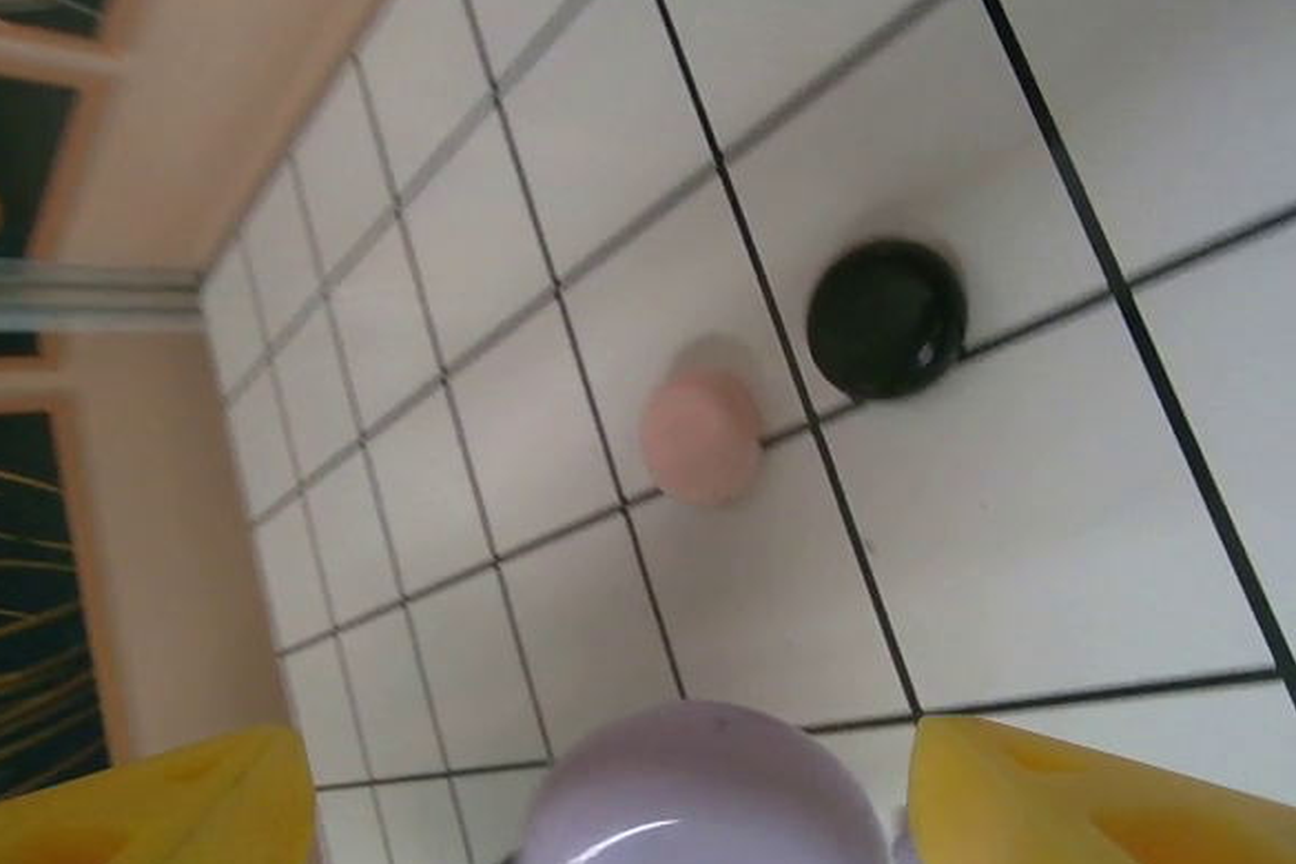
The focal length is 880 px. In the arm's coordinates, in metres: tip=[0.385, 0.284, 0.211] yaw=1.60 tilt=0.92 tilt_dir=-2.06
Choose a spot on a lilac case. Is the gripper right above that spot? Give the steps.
Lilac case: at (705, 834)
Going straight down, the gripper lands at: (742, 713)
Gap right in the image ≈ 0.000 m
Gap up in the image ≈ -0.013 m
Image right, in the arm's axes = (cos(yaw), sin(yaw)) = (cos(1.60), sin(1.60)) = (-0.029, 1.000)
Image up, in the arm's axes = (-sin(yaw), cos(yaw)) = (-1.000, -0.029)
Move = gap right × image right + gap up × image up = 0.000 × (-0.029, 1.000) + (-0.013) × (-1.000, -0.029) = (0.013, 0.000) m
Target = tip + move = (0.385, 0.284) + (0.013, 0.000) = (0.398, 0.284) m
Distance to move = √(0.013² + 0.000²) = 0.013 m
Lined up (within 0.02 m)? 0.013 < 0.02, so yes
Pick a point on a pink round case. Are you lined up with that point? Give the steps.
Pink round case: at (703, 439)
Going straight down, the gripper lands at: (742, 713)
Gap right in the image ≈ -0.140 m
Gap up in the image ≈ 0.022 m
Image right, in the arm's axes = (cos(yaw), sin(yaw)) = (cos(1.60), sin(1.60)) = (-0.029, 1.000)
Image up, in the arm's axes = (-sin(yaw), cos(yaw)) = (-1.000, -0.029)
Move = gap right × image right + gap up × image up = -0.140 × (-0.029, 1.000) + 0.022 × (-1.000, -0.029) = (-0.018, -0.141) m
Target = tip + move = (0.385, 0.284) + (-0.018, -0.141) = (0.367, 0.143) m
Distance to move = √((-0.018)² + (-0.141)²) = 0.142 m
Lined up (within 0.02 m)? 0.142 ≥ 0.02, so no
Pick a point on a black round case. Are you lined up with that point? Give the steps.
Black round case: at (889, 317)
Going straight down, the gripper lands at: (742, 713)
Gap right in the image ≈ -0.068 m (measured in the arm's xy plane; from this camera angle, the point appears right of the landing spot)
Gap up in the image ≈ 0.059 m
Image right, in the arm's axes = (cos(yaw), sin(yaw)) = (cos(1.60), sin(1.60)) = (-0.029, 1.000)
Image up, in the arm's axes = (-sin(yaw), cos(yaw)) = (-1.000, -0.029)
Move = gap right × image right + gap up × image up = -0.068 × (-0.029, 1.000) + 0.059 × (-1.000, -0.029) = (-0.057, -0.070) m
Target = tip + move = (0.385, 0.284) + (-0.057, -0.070) = (0.328, 0.214) m
Distance to move = √((-0.057)² + (-0.070)²) = 0.090 m
Lined up (within 0.02 m)? 0.090 ≥ 0.02, so no
